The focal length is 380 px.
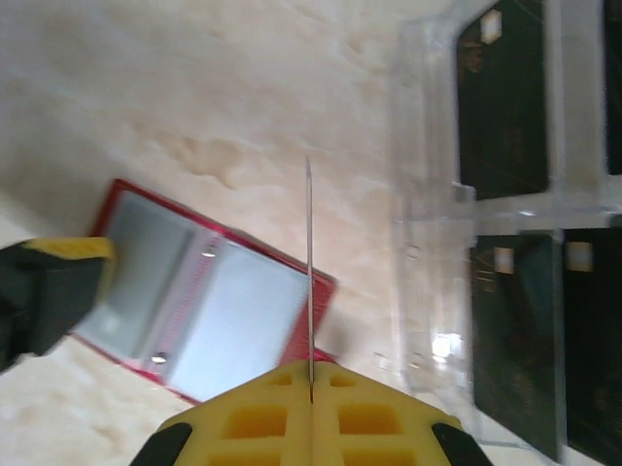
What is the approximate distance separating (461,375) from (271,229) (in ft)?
0.45

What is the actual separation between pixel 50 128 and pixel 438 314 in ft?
0.90

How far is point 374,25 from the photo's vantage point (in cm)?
22.1

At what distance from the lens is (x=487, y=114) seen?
171 mm

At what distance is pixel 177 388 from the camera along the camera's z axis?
0.786 ft

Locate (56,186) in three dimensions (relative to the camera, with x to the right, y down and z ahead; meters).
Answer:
(-0.169, -0.033, 0.251)

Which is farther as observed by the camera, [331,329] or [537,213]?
[331,329]

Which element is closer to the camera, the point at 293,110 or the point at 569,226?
the point at 569,226

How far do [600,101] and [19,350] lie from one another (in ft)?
0.90

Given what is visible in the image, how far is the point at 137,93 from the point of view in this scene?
0.24 m

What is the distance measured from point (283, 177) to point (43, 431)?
0.23 m

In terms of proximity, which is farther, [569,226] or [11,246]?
[11,246]

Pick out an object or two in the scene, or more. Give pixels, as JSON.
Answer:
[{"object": "transparent tray", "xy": [429, 242]}]

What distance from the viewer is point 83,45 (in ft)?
0.81

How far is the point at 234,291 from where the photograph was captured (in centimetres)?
23.2

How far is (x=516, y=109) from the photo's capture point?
15.5cm

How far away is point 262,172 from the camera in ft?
0.76

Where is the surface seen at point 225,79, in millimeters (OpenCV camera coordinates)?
(-52, -97, 234)
